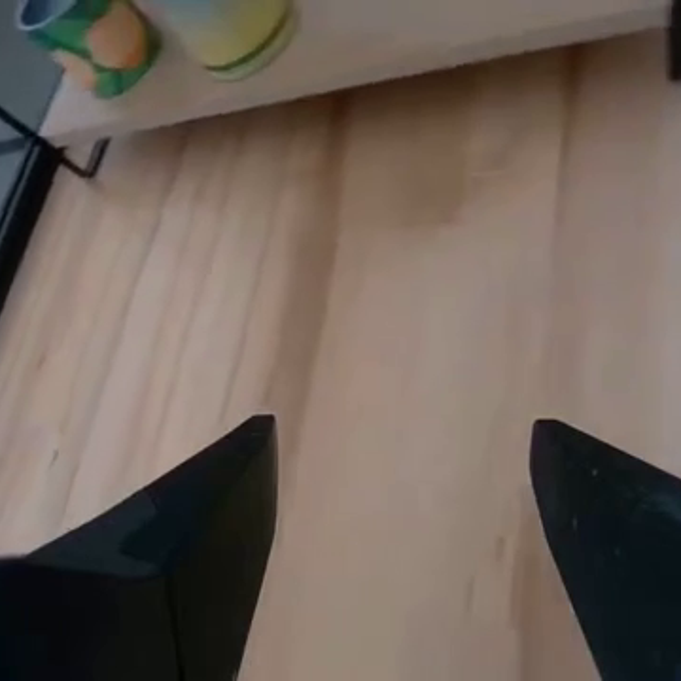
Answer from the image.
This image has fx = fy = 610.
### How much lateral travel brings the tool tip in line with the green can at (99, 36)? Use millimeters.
Left 171 mm

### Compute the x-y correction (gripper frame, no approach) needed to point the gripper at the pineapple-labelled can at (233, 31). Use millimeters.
Left 80 mm; up 104 mm

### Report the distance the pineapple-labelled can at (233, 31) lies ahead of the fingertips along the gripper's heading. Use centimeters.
26.8 cm

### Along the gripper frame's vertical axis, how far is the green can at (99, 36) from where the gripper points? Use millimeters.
Up 107 mm

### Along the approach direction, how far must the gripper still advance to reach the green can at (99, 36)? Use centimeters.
31.5 cm

